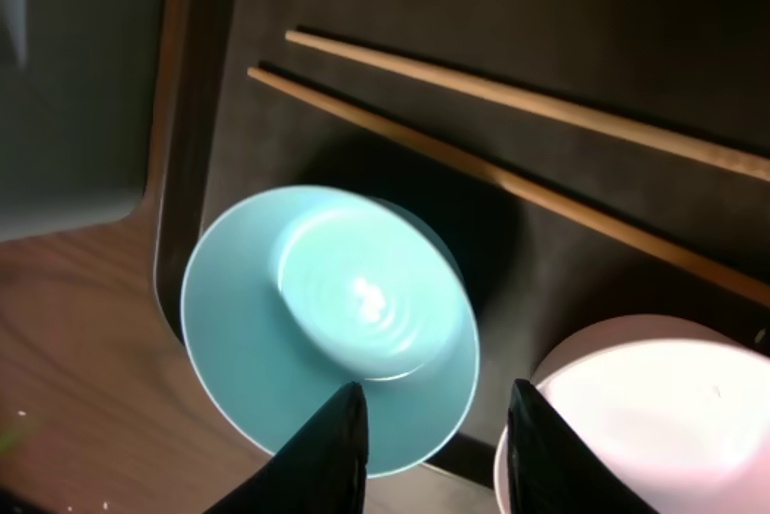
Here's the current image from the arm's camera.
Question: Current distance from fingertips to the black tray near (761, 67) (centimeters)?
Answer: around 16.8 centimeters

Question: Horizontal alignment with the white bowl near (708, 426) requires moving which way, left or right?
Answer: right

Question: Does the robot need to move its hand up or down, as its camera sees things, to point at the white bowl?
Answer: down

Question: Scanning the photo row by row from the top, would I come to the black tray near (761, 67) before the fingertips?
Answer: yes

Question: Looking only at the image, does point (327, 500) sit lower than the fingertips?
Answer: yes

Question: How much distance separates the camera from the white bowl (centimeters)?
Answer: around 19.8 centimeters

